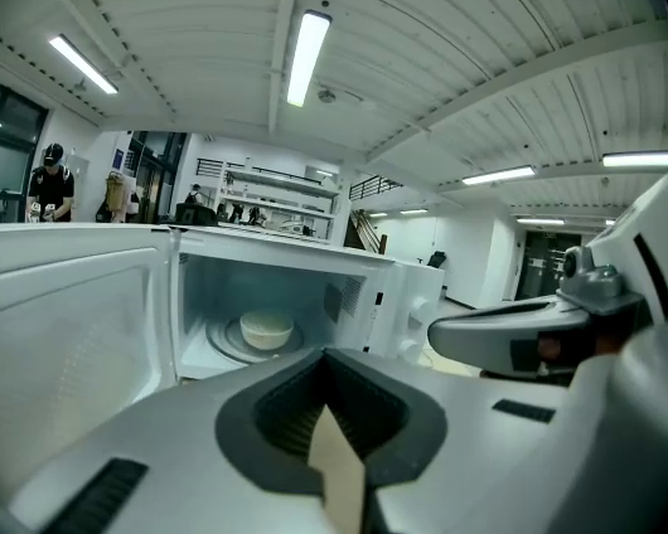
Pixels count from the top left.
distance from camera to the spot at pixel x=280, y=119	2.60 m
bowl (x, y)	x=267, y=330
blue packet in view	N
